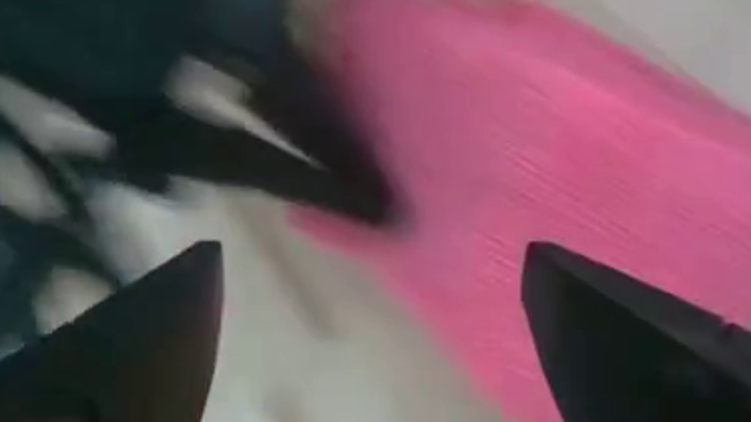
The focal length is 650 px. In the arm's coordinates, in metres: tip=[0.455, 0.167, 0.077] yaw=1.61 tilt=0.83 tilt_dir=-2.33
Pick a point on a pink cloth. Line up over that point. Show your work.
Pink cloth: pixel (611, 212)
Where the gripper would land: (540, 271)
Gap right in the image ≈ 0.020 m
Gap up in the image ≈ 0.014 m
Image right, in the arm's axes = (cos(yaw), sin(yaw)) = (cos(1.61), sin(1.61)) = (-0.039, 0.999)
Image up, in the arm's axes = (-sin(yaw), cos(yaw)) = (-0.999, -0.039)
Move = gap right × image right + gap up × image up = 0.020 × (-0.039, 0.999) + 0.014 × (-0.999, -0.039) = (-0.015, 0.019) m
Target = tip + move = (0.455, 0.167) + (-0.015, 0.019) = (0.440, 0.186) m
Length of the move = √((-0.015)² + 0.019²) = 0.024 m
Lined up already (within 0.02 m)? 0.024 ≥ 0.02, so no
